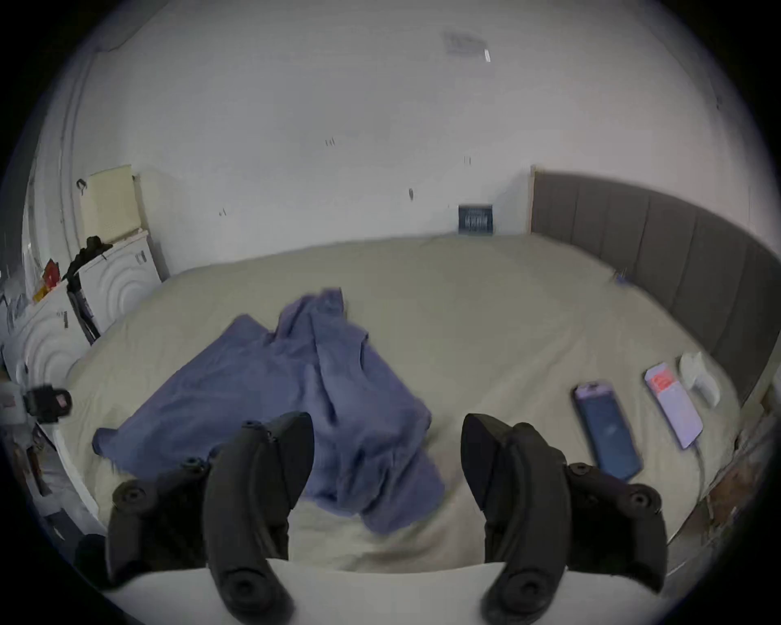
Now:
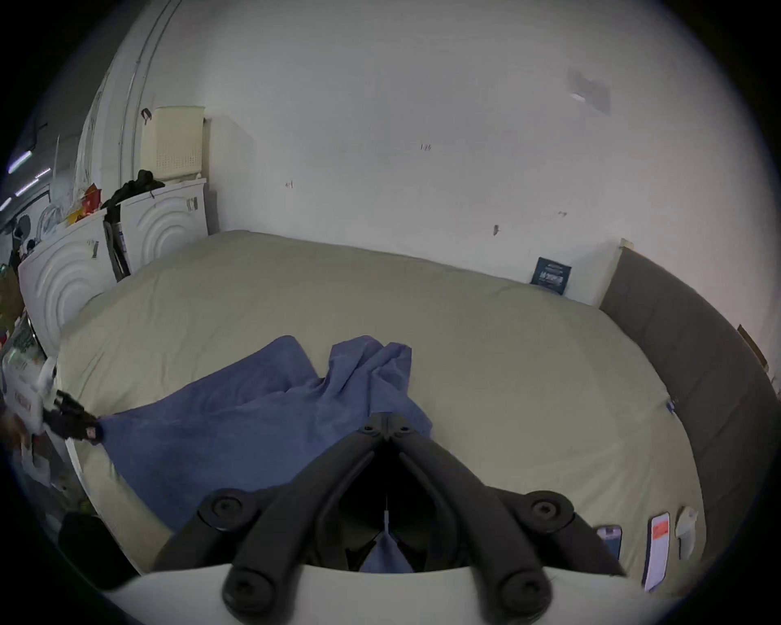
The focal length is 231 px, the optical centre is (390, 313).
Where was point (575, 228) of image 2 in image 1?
[484, 171]
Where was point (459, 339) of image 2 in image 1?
[389, 279]
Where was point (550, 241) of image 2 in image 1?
[465, 188]
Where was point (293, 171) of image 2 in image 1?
[222, 200]
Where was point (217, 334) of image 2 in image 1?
[187, 337]
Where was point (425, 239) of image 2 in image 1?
[352, 223]
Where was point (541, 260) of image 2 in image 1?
[461, 208]
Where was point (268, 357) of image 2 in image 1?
[230, 333]
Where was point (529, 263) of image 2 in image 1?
[451, 215]
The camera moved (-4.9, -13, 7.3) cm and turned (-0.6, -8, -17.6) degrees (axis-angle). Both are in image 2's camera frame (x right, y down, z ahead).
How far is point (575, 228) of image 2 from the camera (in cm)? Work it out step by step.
Match in image 1: (484, 171)
Lens distortion: too large to triangulate
Estimated depth: about 73.1 cm
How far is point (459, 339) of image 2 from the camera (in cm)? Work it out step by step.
Match in image 1: (389, 279)
Lens distortion: small
With the camera's turn undone = (389, 279) rotated by (0.6, 8, 17.6) degrees = (432, 282)
Disparity in y = 282 - 339 = -57 px
Pixels from centre = 282 - 313 = -31 px
Depth = (focal length * move down - pixels from centre * move ahead) / disparity = (231 * (-13) - (-31) * 7.3) / (-57) = (-3003 - (-226.3)) / (-57) = -2776.7 / (-57) = 48.7 cm
